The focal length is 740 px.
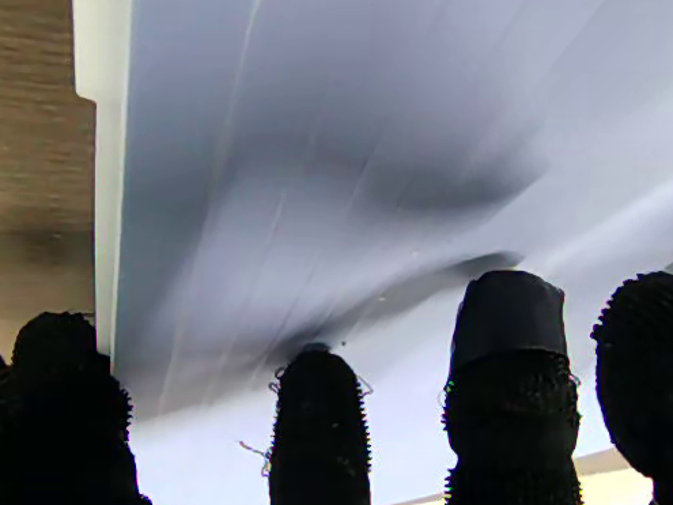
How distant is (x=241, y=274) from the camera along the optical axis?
0.118 metres

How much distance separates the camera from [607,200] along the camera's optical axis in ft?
0.422

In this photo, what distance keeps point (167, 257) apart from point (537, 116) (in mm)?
57

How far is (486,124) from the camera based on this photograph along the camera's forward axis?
103 mm

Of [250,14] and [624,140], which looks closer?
[250,14]

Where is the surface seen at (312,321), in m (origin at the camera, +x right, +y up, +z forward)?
(-0.005, -0.013, 0.137)

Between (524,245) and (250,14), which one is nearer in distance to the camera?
(250,14)

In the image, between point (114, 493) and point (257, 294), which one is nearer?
point (114, 493)

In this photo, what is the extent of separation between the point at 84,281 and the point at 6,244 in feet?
0.064

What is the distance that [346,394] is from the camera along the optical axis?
0.134 m

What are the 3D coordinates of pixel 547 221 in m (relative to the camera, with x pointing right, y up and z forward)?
(0.036, 0.005, 0.130)

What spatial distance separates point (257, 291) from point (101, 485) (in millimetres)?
42

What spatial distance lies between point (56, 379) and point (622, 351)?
73 millimetres

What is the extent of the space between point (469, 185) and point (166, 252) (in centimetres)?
4.7

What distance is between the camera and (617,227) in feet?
0.456

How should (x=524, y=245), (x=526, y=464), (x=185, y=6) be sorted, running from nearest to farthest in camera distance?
(x=185, y=6), (x=526, y=464), (x=524, y=245)

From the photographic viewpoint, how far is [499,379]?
0.112 m

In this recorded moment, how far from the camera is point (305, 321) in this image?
13.6cm

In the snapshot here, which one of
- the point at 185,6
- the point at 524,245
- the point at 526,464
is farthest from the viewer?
the point at 524,245

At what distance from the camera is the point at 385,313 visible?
14.3cm

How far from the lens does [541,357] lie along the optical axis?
114 mm

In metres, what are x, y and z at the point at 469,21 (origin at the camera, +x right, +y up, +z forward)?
(0.015, 0.026, 0.088)

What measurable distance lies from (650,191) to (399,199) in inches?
1.90
